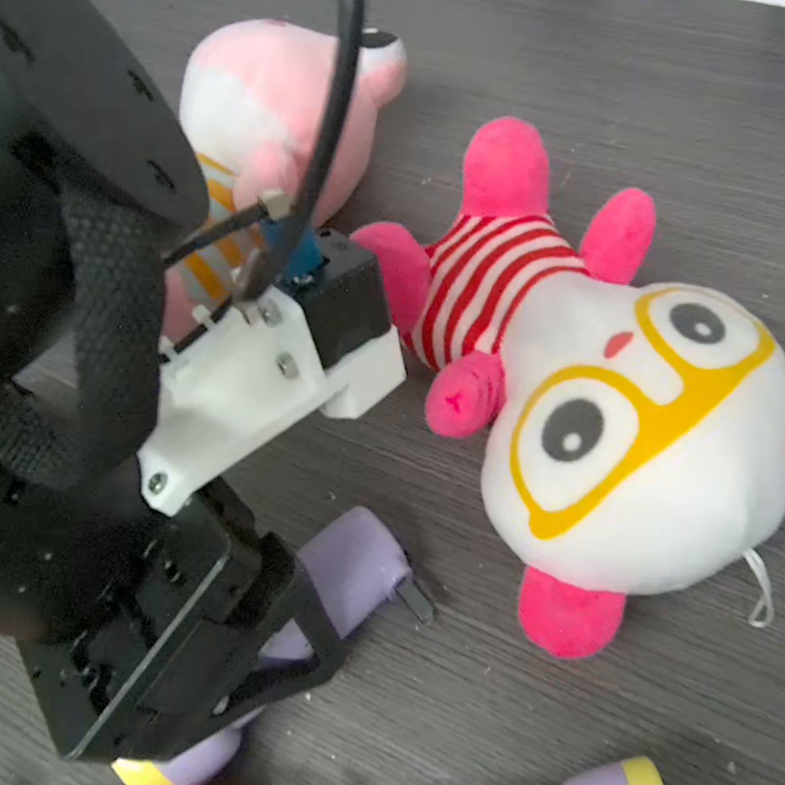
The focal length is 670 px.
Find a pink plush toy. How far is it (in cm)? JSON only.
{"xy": [660, 435], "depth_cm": 21.2}
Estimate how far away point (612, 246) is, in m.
0.271
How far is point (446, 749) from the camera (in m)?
0.255
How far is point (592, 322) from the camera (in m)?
0.239
